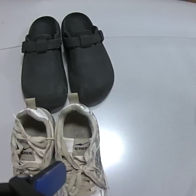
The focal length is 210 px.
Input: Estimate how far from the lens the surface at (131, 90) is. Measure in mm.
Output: 548 mm.
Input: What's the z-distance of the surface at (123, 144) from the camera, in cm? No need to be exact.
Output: 49 cm.
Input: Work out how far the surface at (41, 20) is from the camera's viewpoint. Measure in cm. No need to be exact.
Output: 56 cm.
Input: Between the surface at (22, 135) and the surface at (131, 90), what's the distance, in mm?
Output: 312 mm.
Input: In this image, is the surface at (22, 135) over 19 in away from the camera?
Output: No.
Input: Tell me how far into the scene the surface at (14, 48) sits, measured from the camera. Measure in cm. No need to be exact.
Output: 57 cm.
